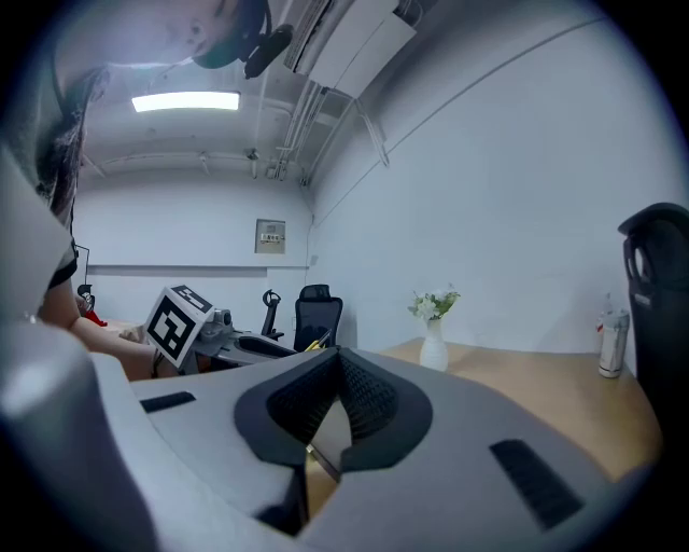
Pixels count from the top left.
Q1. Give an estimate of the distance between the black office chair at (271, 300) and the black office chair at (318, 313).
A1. Approximately 0.521 m.

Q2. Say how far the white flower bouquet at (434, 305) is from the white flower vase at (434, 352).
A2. Looks like 0.167 m.

